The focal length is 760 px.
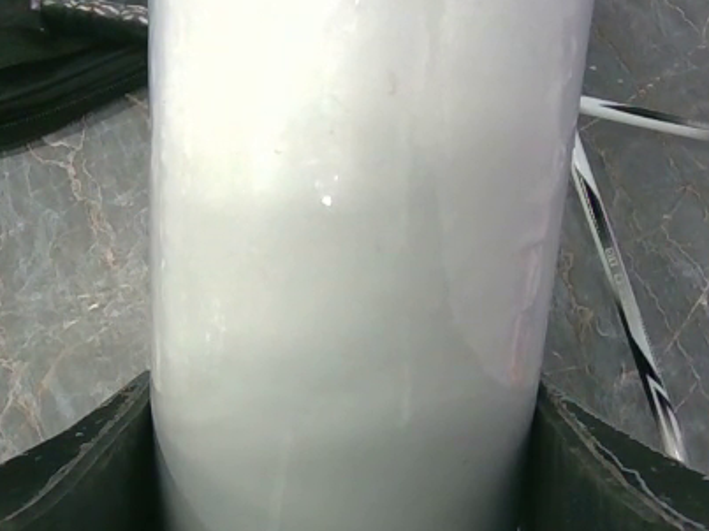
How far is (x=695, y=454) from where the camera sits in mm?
282

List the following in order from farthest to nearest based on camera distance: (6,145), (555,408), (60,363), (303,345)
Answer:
(6,145)
(60,363)
(555,408)
(303,345)

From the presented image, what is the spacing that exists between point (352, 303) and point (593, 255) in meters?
0.231

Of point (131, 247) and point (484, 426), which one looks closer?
point (484, 426)

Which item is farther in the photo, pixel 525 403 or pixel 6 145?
pixel 6 145

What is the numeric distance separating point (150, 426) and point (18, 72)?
0.250m

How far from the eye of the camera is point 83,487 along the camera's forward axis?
0.297ft

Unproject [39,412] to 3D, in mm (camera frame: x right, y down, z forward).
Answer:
(-124, 58, 296)

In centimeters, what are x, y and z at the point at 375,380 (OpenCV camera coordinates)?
(0.3, 1.5, 9.7)

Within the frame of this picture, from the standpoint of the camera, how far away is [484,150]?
94 millimetres

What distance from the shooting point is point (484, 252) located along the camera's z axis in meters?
0.098

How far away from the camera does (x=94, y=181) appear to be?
322mm

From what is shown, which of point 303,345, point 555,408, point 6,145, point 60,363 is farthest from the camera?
point 6,145

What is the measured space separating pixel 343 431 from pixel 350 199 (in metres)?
0.030

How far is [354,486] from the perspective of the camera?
0.099m

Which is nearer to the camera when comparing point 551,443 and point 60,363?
point 551,443

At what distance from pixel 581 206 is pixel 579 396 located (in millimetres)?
77

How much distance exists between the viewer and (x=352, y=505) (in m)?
0.100

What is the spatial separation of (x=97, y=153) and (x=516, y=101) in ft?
0.871

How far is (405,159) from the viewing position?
91mm

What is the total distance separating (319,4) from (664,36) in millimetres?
287

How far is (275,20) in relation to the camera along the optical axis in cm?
8.9

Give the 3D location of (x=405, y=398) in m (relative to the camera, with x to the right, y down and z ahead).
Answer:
(0.007, 0.017, 0.098)
